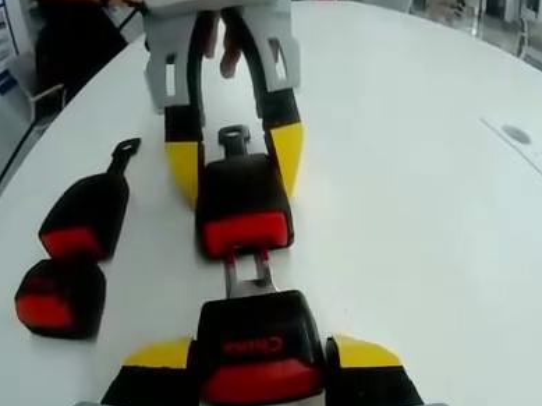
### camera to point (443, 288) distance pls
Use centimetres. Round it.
14 centimetres.

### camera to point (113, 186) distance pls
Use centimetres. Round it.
19 centimetres.

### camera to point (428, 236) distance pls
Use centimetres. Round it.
17 centimetres.

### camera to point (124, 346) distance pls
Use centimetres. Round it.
13 centimetres.

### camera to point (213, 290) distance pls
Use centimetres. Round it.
15 centimetres.

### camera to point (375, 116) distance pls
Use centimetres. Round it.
28 centimetres.

